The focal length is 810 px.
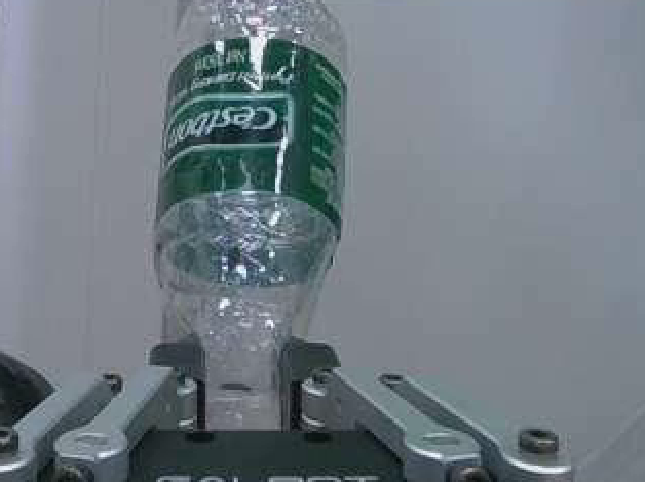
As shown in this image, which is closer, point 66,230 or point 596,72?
point 66,230

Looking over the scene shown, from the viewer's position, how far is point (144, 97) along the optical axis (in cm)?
75.2

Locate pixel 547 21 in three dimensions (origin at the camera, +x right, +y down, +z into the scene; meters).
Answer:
(0.255, -0.254, 0.951)

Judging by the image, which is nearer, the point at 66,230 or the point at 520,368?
the point at 66,230

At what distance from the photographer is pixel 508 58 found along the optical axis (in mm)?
967

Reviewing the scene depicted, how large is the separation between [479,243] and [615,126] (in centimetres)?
19.8

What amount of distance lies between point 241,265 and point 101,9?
0.522 metres

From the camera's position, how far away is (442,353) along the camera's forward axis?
1019mm

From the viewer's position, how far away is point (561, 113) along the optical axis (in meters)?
0.957

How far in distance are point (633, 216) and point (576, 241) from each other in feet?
0.214

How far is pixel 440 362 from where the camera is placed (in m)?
1.018

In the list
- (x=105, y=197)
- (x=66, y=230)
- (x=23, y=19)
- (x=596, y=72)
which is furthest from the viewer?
(x=596, y=72)

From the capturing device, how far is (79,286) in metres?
0.662

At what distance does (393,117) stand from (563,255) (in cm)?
25.3

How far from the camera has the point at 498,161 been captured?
98.1 cm

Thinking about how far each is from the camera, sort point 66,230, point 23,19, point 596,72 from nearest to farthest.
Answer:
point 23,19 < point 66,230 < point 596,72

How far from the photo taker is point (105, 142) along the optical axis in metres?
0.682

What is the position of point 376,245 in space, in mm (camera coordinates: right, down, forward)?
(64, 4, 1029)

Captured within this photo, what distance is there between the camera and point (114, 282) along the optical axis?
725 mm

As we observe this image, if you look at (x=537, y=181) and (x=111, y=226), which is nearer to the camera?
(x=111, y=226)

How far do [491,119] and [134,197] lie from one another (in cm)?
45.3

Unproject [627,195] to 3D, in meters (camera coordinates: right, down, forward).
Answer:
(0.333, -0.053, 0.948)

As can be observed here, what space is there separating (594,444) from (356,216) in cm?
37.1
